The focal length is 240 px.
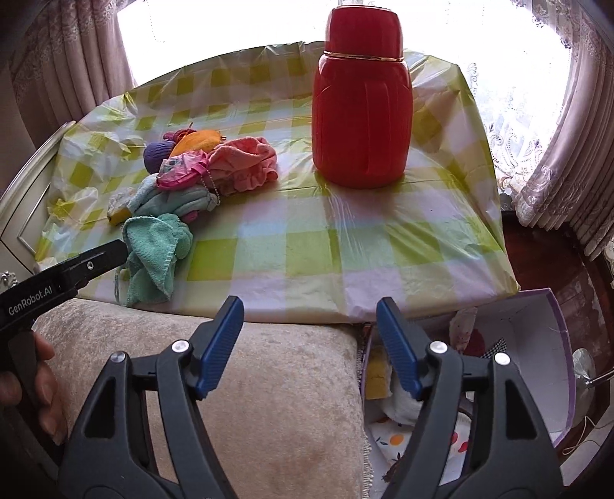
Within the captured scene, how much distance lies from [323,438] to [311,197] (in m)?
0.259

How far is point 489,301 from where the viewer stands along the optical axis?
0.195 metres

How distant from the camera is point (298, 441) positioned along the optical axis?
0.320 ft

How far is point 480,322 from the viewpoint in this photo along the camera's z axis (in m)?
0.294

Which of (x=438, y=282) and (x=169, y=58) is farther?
(x=169, y=58)

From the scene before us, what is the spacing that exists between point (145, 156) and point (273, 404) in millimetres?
442

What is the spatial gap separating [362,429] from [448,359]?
0.119 metres

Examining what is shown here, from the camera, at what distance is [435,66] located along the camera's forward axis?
0.935 ft

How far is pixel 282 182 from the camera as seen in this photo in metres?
0.321

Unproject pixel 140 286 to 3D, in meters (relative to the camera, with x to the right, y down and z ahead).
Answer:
(-0.186, 0.052, 0.206)

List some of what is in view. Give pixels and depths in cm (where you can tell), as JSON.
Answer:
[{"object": "purple-rimmed box", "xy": [537, 364]}, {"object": "yellow sponge", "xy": [378, 377], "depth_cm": 21.2}, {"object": "tall red thermos", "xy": [363, 114]}, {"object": "beige cushion", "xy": [250, 384], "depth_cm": 12.4}]

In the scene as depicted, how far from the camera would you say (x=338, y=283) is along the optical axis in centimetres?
22.0

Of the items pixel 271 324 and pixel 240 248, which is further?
pixel 240 248

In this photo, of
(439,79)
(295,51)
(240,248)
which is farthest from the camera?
(295,51)

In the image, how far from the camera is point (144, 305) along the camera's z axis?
0.213 meters

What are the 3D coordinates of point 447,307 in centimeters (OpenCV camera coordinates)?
(13.5, 6.7, 19.8)

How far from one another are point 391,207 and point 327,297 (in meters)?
0.140

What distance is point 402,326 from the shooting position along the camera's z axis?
87 millimetres
